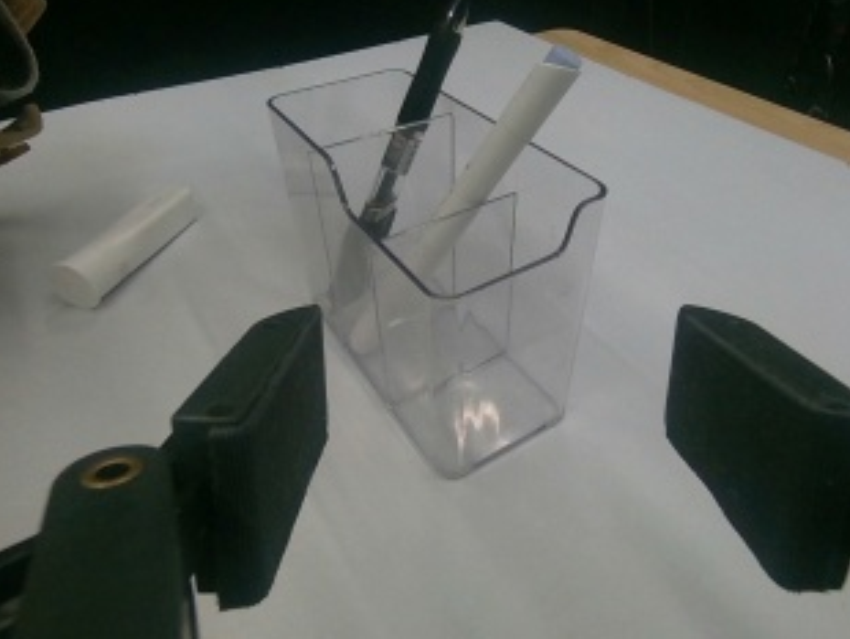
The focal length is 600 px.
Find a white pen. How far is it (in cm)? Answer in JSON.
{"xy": [555, 72], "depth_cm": 17.6}
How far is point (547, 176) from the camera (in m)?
0.194
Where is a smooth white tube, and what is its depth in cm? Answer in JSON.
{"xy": [91, 272], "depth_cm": 28.5}
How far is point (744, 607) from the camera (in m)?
0.181
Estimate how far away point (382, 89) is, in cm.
25.3
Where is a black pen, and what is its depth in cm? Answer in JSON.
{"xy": [442, 45], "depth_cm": 21.8}
